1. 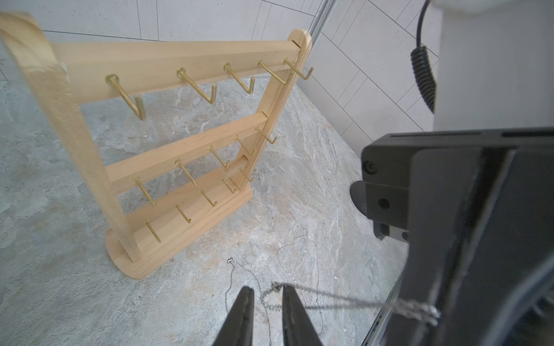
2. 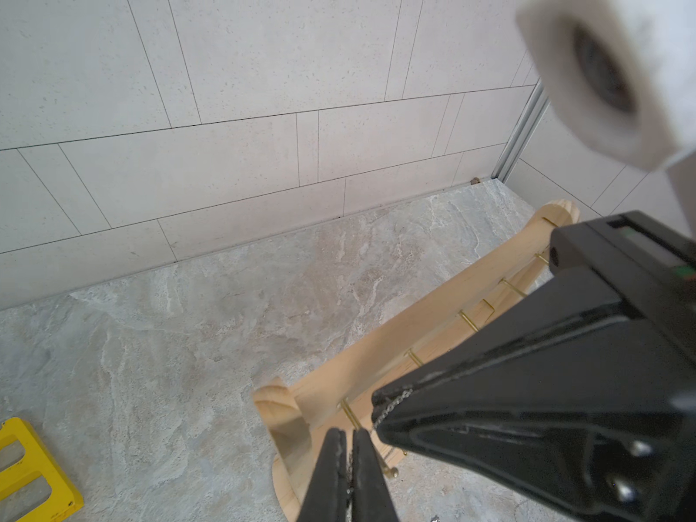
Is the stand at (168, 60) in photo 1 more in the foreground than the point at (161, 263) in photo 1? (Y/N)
Y
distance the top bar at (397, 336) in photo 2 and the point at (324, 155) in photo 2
about 42.9 cm
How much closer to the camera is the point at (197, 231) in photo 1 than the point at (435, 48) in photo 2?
14.7 cm
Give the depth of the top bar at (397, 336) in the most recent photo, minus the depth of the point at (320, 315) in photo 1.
-20.6 cm
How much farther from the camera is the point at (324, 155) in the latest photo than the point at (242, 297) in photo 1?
42.5 cm
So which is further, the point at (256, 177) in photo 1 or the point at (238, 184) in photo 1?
the point at (256, 177) in photo 1
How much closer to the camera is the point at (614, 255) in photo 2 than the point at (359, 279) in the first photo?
32.4 cm
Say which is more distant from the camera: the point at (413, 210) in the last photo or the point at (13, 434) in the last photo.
the point at (413, 210) in the last photo
